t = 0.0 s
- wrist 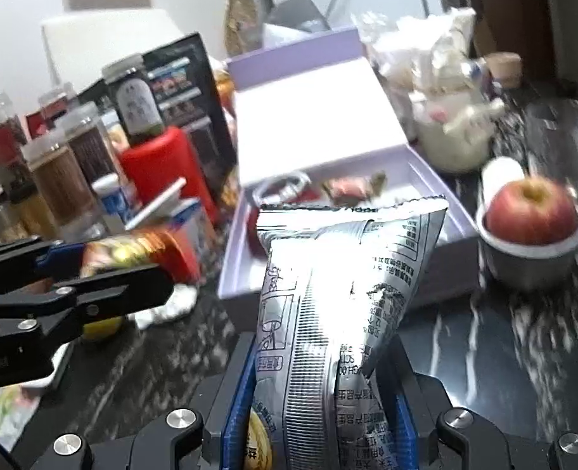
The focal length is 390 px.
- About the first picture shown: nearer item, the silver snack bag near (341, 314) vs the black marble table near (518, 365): the silver snack bag
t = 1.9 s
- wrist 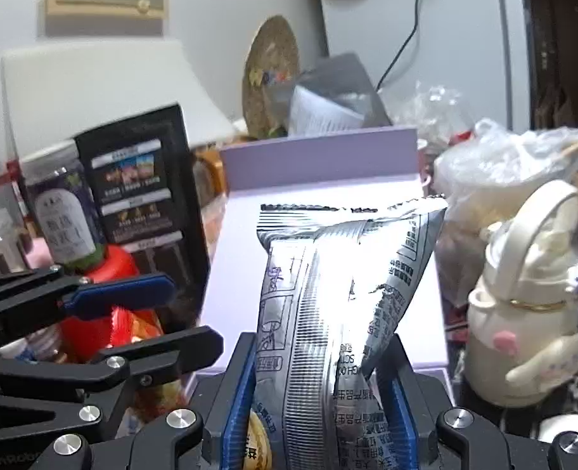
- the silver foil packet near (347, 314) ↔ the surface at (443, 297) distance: 38.9 centimetres
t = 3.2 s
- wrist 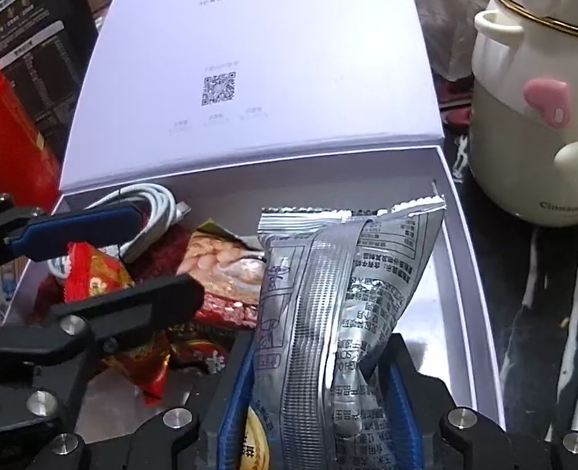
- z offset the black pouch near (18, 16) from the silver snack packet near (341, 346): 14.8 centimetres
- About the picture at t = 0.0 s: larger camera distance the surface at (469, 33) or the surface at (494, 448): the surface at (469, 33)
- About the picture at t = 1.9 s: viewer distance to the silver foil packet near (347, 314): 8.5 centimetres
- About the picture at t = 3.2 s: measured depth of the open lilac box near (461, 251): 14.0 centimetres
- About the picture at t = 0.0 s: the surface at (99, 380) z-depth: 34.7 centimetres
